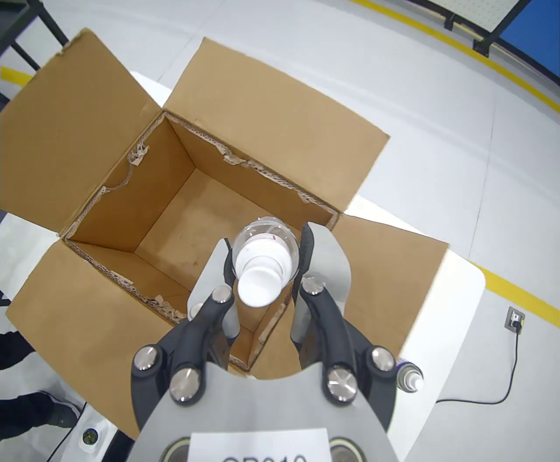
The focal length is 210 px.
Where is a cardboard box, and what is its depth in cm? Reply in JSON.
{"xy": [138, 188], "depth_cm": 33.7}
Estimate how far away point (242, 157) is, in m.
0.300
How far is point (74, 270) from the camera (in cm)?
25.2
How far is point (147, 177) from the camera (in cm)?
34.1
